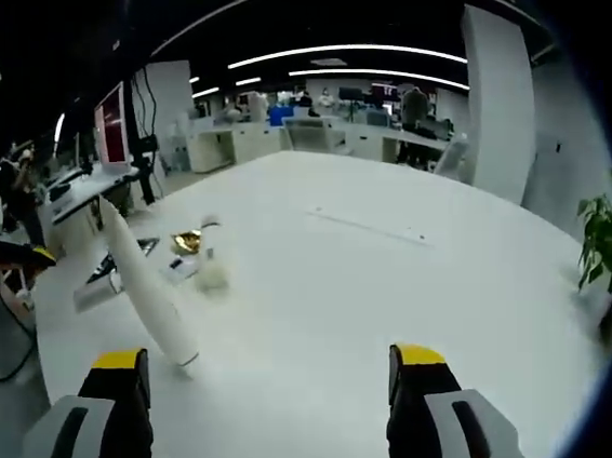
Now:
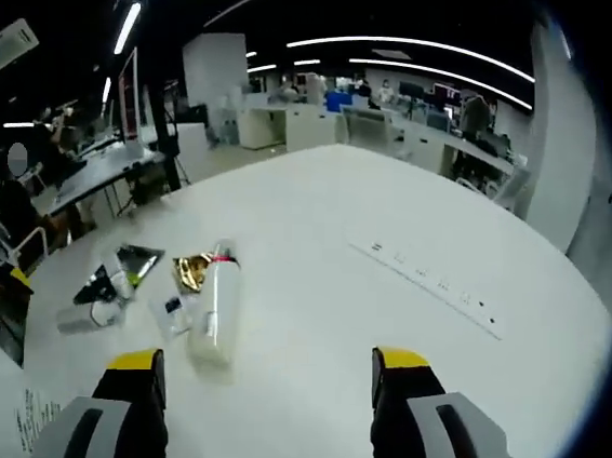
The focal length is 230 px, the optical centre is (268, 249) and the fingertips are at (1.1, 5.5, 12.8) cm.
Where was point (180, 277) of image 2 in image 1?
[177, 247]
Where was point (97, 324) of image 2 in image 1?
[114, 290]
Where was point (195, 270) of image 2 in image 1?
[188, 241]
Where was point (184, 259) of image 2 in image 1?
[179, 236]
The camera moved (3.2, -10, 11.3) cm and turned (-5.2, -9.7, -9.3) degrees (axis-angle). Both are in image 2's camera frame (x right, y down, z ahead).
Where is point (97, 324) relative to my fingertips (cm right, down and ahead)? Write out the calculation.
In image 1: (114, 290)
Lens distortion: too large to triangulate
Depth ≈ 23.6 cm
Right of the camera ≈ -23.2 cm
Down from the camera ≈ 10.2 cm
Offset = (right, down, depth) − fingertips = (-23.2, 10.2, 23.6) − (1.1, 5.5, 12.8) = (-24.3, 4.7, 10.8) cm
Is that point where the fingertips would close? no
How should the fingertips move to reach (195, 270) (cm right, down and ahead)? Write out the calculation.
In image 1: (188, 241)
Lens distortion: small
Without the rotation = (188, 241) rotated by (5.2, 9.7, 9.3) degrees = (233, 211)
Parallax in y = 211 − 270 = -59 px
Pixels from centre = 211 − 249 = -38 px
Depth = (focal length × move down − pixels from centre × move ahead) ÷ parallax = (230 × (-10) − (-38) × 11.3) ÷ (-59) = (-2300 − (-429.4)) ÷ (-59) = -1870.6 ÷ (-59) = 31.7 cm
Right of the camera ≈ -10.5 cm
Down from the camera ≈ 3.0 cm
Offset = (right, down, depth) − fingertips = (-10.5, 3.0, 31.7) − (1.1, 5.5, 12.8) = (-11.6, -2.5, 18.9) cm
Is that point where the fingertips would close? no
